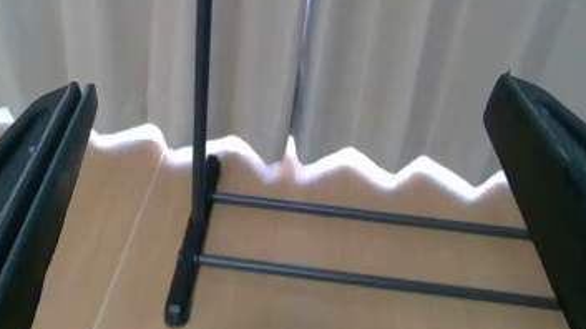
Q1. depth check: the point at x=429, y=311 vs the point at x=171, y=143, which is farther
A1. point at x=171, y=143

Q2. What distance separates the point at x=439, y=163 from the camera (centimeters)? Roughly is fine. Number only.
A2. 119

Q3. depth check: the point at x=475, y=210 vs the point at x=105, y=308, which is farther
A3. point at x=475, y=210

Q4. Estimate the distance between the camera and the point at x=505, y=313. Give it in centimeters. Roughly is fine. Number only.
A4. 97

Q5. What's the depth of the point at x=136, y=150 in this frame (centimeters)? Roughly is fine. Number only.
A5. 118

